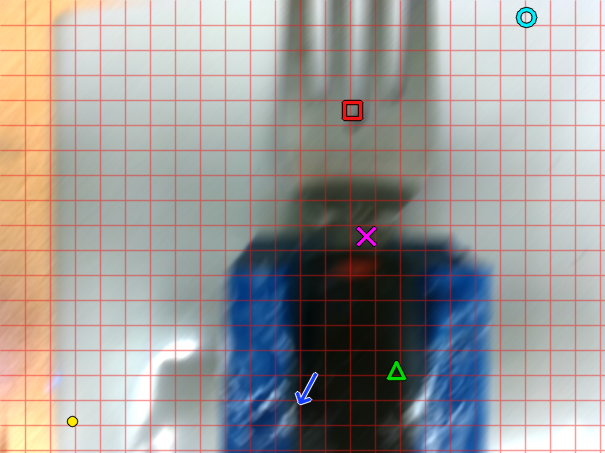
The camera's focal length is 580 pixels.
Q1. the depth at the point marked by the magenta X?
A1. Around 134 mm.

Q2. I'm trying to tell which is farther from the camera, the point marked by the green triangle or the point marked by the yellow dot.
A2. The point marked by the yellow dot.

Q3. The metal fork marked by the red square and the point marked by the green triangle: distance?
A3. Around 82 mm.

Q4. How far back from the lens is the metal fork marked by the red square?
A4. Around 161 mm.

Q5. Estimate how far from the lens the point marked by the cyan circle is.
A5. Around 165 mm.

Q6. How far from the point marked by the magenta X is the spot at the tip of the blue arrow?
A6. Around 44 mm.

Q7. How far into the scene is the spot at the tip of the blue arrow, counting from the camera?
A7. Around 104 mm.

